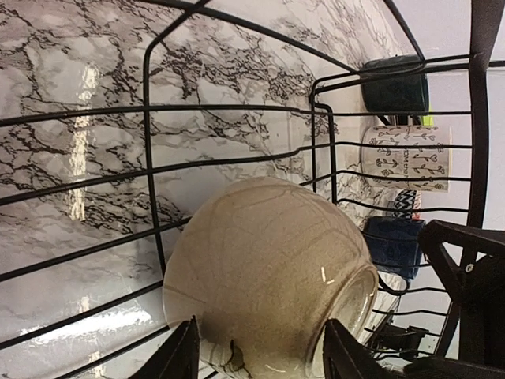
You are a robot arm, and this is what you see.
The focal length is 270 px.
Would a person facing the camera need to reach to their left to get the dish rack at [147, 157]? No
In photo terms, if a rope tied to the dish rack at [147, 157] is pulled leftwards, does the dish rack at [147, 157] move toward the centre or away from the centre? Away from the centre
